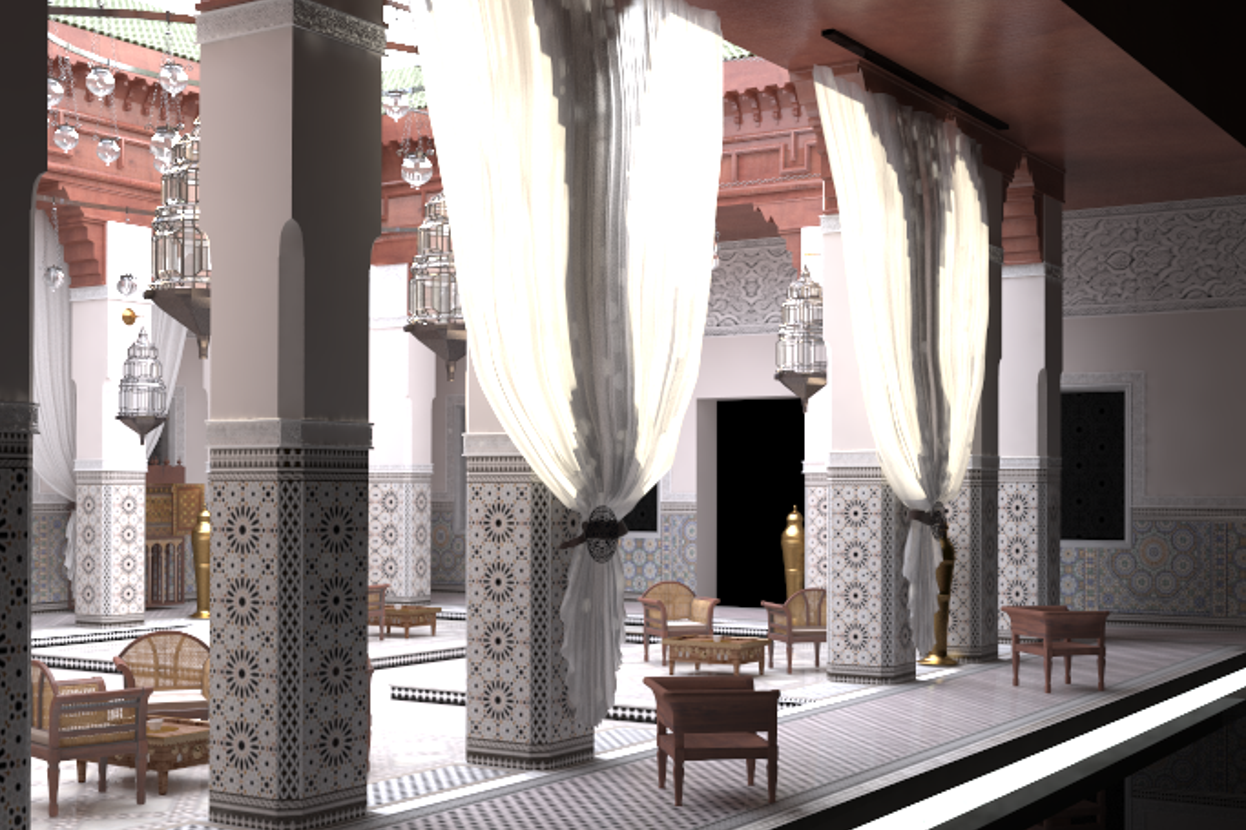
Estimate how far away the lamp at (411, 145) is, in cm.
603.8
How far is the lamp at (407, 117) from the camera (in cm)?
413.4
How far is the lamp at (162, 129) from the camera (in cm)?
585.6
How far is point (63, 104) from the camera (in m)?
5.396
